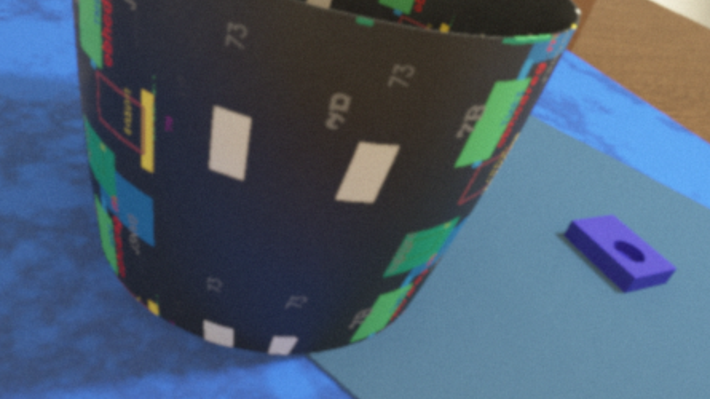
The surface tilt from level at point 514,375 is 0°.
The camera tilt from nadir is 56°.
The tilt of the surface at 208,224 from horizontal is 84°.
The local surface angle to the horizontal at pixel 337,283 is 83°.
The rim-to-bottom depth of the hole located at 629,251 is 1.0 cm.
